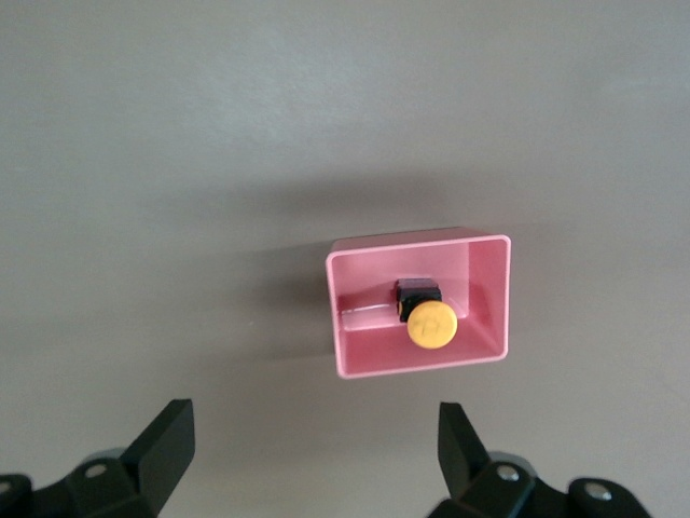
[request] Which way is the button at (430, 326) from the gripper, left or right?
[reply] right
[request] Exercise: find the lateral displacement from the fingertips to the bin at (359, 324). Measure in cm.
[reply] 2.5 right
[request] How far ahead, along the approach direction, is the bin at (359, 324) from the gripper fingers (cm)? Digits only.
[reply] 24.3
[request] How far forward along the gripper's pointing direction does the button at (430, 326) sit relative to the gripper's fingertips (cm)? Digits only.
[reply] 16.2
